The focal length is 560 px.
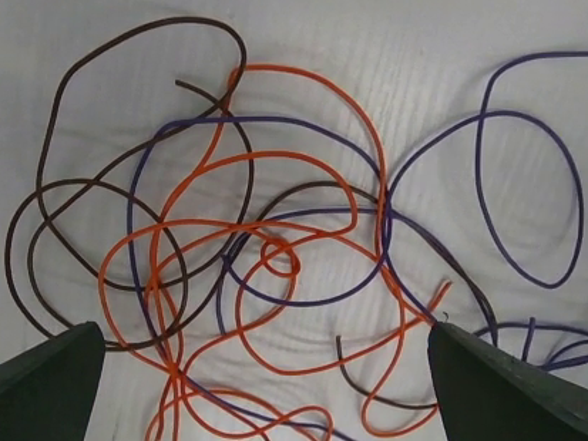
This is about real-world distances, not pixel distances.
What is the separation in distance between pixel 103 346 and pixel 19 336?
9.0 cm

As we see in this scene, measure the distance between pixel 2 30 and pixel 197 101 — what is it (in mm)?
68

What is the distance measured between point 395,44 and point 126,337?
151 millimetres

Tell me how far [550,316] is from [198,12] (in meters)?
0.186

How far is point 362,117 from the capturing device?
0.202 meters

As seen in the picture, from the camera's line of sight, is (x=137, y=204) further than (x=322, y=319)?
No

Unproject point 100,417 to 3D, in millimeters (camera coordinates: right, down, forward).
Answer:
(-83, 85, 230)

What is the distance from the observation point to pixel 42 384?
107 millimetres

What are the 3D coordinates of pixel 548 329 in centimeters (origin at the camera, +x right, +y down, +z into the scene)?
(11.0, 4.7, 24.1)

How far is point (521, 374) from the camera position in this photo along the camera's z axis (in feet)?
0.337

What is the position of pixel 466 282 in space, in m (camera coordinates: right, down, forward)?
(0.070, 0.026, 0.230)

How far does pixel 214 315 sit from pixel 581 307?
0.156 meters

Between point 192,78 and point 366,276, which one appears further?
point 366,276

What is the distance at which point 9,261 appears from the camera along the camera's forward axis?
207 millimetres

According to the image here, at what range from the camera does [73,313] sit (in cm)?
21.6

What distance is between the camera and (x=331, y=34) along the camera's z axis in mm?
198

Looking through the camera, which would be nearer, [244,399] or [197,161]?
[197,161]

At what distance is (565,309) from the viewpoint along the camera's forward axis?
0.239 meters

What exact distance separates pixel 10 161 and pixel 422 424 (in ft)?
0.665

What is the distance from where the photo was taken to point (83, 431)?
12.9 centimetres

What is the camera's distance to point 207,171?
0.206 metres
